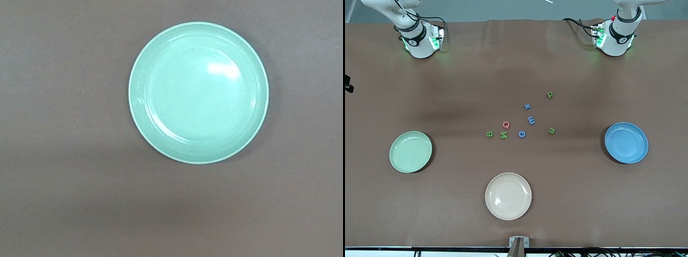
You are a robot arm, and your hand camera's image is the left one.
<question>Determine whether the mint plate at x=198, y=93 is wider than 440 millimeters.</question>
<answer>no</answer>
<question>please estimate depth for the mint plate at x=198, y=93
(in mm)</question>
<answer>569 millimeters from the camera.</answer>
